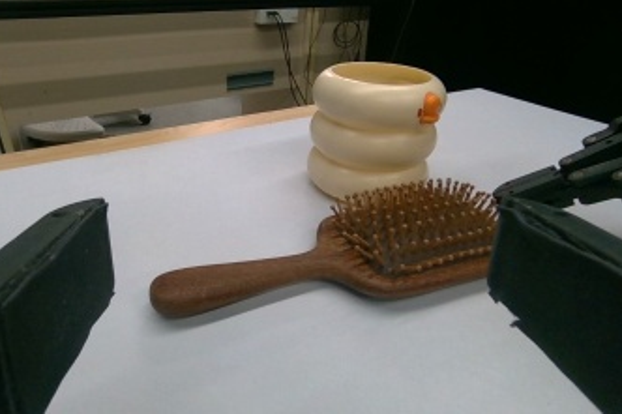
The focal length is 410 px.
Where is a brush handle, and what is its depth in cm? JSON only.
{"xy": [195, 289], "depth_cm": 21.9}
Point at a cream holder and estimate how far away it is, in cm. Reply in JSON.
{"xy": [379, 100], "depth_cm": 28.3}
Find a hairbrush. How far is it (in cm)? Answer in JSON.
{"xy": [405, 233], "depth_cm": 25.5}
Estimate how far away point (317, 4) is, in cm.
130.8
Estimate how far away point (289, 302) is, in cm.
23.3
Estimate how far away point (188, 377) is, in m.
0.189
